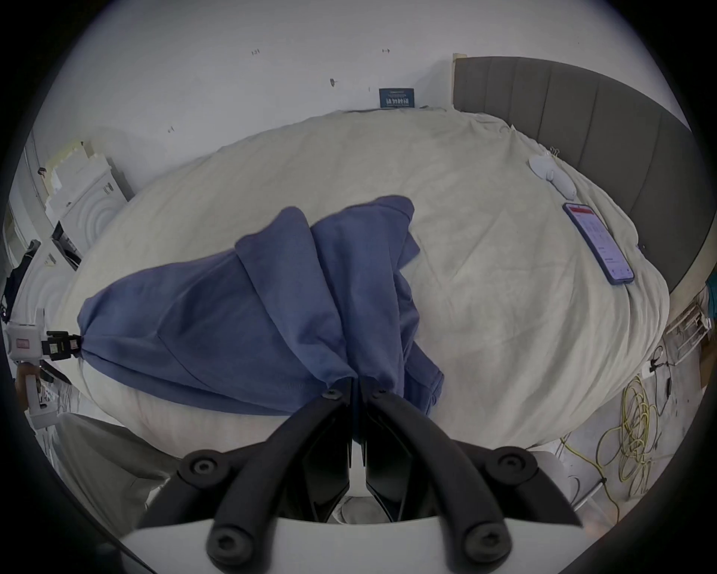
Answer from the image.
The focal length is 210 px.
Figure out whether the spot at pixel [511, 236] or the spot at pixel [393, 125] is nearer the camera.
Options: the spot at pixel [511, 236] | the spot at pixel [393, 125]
the spot at pixel [511, 236]
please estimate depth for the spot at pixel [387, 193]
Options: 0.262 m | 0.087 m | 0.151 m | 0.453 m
0.262 m
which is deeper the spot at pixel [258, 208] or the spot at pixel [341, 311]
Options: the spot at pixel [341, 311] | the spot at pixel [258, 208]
the spot at pixel [258, 208]
